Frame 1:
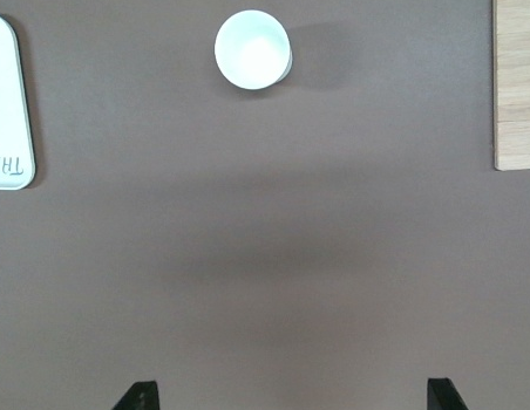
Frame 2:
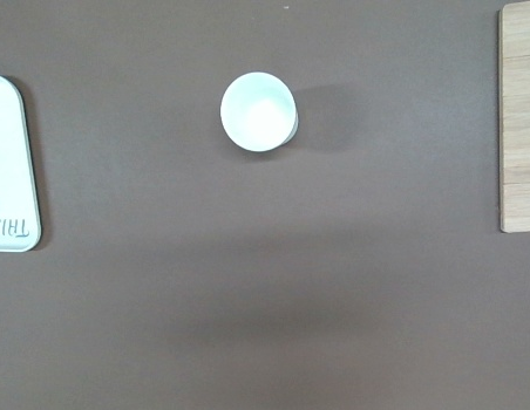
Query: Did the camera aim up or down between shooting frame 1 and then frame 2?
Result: up
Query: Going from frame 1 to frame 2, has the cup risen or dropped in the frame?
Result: dropped
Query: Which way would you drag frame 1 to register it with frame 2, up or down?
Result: down
